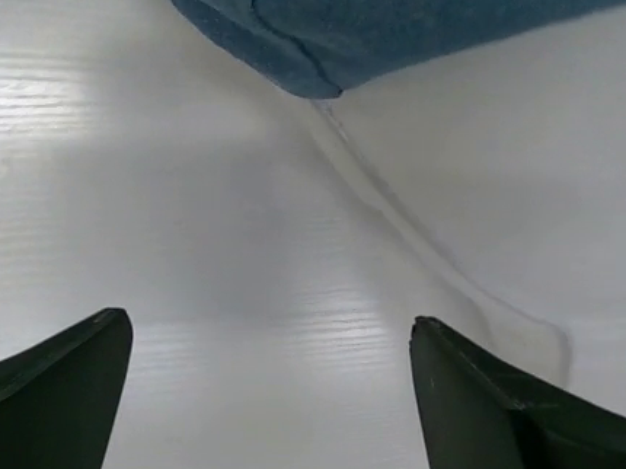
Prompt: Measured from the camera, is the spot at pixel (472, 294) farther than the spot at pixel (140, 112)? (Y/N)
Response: Y

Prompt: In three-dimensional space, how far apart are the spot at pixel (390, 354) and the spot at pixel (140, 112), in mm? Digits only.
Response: 187

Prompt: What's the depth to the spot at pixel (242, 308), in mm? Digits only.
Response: 290

